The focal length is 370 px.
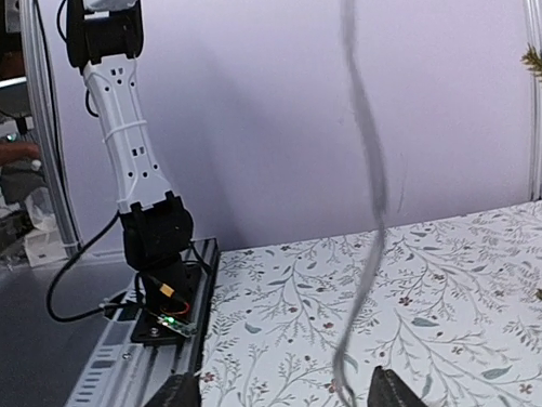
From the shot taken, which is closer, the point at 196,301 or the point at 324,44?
the point at 196,301

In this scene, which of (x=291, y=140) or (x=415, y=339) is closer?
(x=415, y=339)

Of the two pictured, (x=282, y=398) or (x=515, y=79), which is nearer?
(x=282, y=398)

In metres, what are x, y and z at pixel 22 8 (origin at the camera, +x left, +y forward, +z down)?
(0.484, 0.534, -0.377)

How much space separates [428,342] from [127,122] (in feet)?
1.388

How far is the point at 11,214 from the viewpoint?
3.423 feet

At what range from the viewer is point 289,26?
60.1cm

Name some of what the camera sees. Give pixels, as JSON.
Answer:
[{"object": "blurred string", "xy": [379, 200]}]

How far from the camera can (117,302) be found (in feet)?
1.668

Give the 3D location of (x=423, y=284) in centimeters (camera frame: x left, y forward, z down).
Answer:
(-20.4, 45.8, 10.8)

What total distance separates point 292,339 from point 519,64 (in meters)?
0.720

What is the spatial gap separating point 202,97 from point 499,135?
0.610 metres

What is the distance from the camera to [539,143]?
2.182ft

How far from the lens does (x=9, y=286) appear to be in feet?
1.914

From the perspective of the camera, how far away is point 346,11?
1.954 ft

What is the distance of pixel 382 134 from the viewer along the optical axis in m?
0.666

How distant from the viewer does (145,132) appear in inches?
16.89

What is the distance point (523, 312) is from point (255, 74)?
1.814 feet
